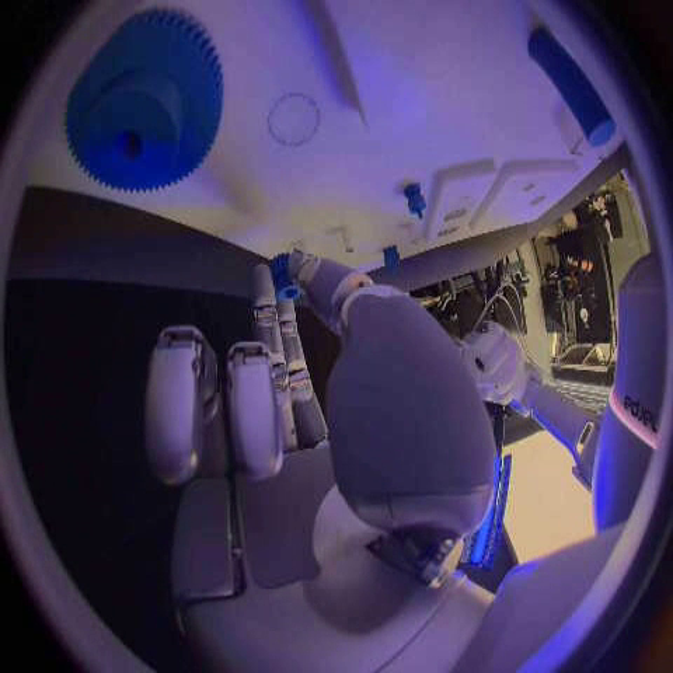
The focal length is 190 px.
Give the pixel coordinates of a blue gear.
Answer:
[145,101]

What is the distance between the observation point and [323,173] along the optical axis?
98 millimetres

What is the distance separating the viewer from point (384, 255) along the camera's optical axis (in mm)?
231

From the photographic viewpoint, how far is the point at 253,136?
6.4 centimetres

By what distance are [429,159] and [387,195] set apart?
0.041 metres

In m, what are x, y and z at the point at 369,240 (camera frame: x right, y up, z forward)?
(0.043, 0.087, 0.199)

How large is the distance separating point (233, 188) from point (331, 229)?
9.3 cm

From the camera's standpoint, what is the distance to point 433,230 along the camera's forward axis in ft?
0.611

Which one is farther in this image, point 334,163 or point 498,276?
point 498,276

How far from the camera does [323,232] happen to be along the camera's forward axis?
0.161m

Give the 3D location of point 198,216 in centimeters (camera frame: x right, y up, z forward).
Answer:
(-8.5, 6.2, 9.4)

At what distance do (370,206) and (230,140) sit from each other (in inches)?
4.44

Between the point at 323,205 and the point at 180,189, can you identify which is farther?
the point at 323,205

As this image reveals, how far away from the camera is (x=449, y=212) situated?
5.94 inches

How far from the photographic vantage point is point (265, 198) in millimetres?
104

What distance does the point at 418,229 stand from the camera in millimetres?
191

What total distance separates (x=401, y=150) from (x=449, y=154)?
0.123 feet
